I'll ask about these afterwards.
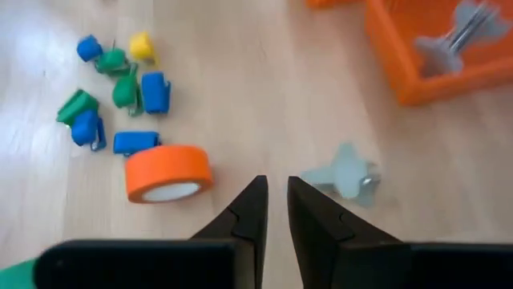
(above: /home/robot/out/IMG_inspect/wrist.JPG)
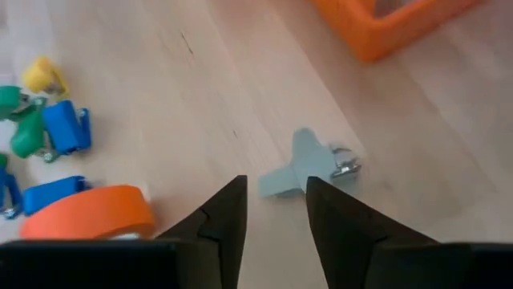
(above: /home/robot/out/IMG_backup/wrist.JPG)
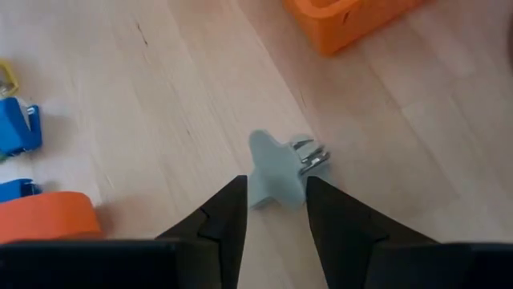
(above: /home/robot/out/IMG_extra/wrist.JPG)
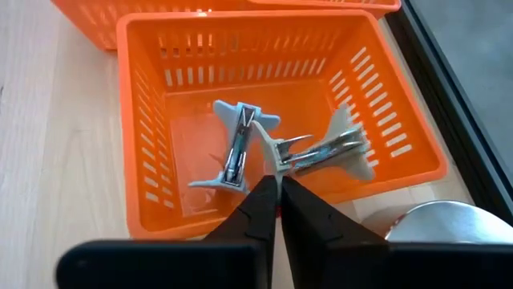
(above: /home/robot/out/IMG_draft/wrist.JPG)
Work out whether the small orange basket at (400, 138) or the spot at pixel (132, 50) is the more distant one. the small orange basket at (400, 138)
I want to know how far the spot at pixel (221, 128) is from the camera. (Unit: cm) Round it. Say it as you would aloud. eighteen centimetres
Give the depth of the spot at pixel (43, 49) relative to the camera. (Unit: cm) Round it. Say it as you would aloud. eighteen centimetres
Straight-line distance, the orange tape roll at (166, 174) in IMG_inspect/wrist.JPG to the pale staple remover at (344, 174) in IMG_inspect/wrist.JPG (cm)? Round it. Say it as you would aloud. twelve centimetres
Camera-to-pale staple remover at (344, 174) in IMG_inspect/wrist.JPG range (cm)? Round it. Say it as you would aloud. eighteen centimetres
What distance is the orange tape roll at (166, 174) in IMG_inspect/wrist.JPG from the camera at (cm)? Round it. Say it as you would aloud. seventeen centimetres
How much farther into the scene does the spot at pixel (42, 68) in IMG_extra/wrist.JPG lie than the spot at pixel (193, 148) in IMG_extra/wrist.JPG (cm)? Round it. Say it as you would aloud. four centimetres
